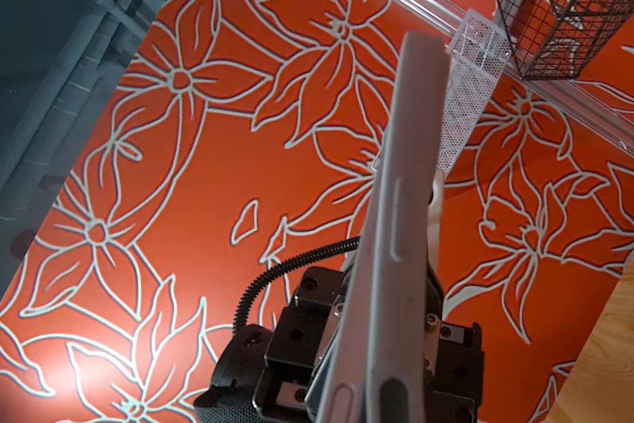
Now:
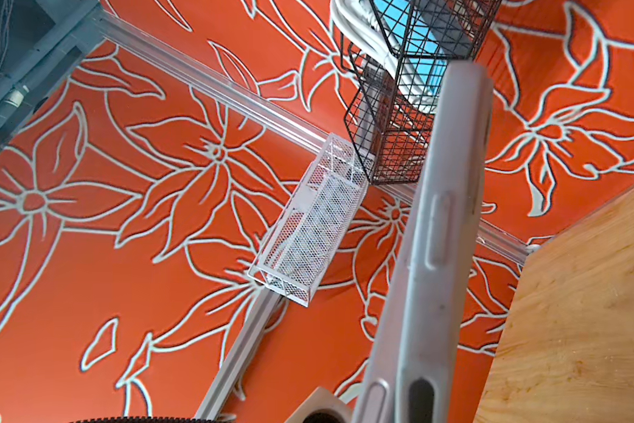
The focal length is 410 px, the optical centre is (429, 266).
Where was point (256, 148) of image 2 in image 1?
[381, 24]
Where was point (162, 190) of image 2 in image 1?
[291, 72]
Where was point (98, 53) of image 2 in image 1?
out of view
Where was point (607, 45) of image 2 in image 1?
out of view
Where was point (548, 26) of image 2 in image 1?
out of view
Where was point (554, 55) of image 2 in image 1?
out of view
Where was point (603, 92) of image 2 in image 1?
out of view
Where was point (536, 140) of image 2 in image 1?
out of view
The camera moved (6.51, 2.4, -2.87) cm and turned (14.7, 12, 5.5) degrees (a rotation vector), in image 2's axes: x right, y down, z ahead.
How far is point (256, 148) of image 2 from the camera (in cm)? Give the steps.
Match in image 1: (381, 24)
Lens distortion: small, but non-square pixels can throw off triangulation
Depth by eye ≈ 82.5 cm
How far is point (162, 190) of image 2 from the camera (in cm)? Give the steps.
Match in image 1: (291, 72)
Lens distortion: small, but non-square pixels can throw off triangulation
Depth by eye ≈ 75.9 cm
